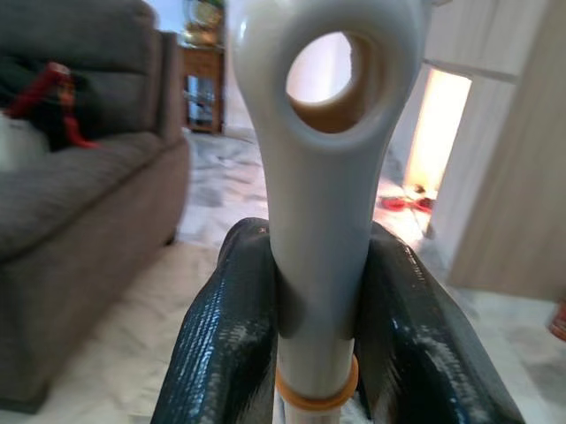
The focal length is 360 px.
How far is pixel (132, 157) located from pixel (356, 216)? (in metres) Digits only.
1.00
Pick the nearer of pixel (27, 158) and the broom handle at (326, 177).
broom handle at (326, 177)
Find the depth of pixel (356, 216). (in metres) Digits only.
0.07
